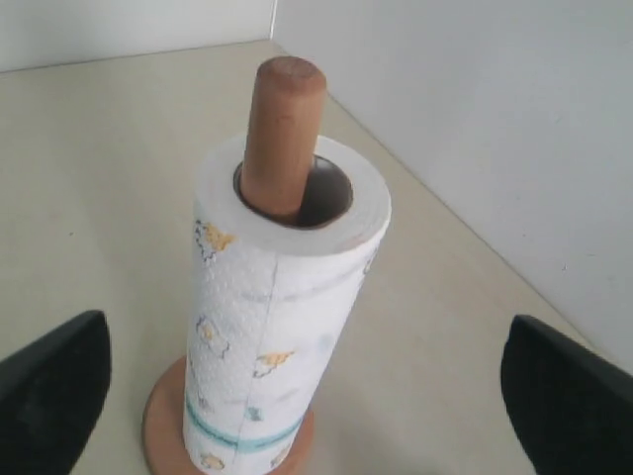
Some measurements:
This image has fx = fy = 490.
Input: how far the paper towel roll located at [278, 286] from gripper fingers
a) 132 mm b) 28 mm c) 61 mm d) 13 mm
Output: c
